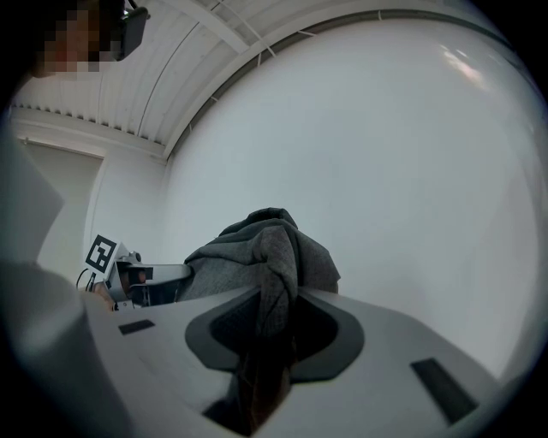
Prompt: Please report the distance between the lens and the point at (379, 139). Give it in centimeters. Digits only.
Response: 26.0

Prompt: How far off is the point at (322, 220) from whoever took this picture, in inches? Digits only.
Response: 13.1

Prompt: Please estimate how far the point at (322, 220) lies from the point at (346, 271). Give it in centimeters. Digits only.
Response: 14.4

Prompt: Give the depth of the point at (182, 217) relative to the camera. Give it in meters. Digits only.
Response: 0.919

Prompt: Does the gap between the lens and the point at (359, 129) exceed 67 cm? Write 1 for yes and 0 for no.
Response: 0

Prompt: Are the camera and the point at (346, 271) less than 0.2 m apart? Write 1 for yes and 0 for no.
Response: 0

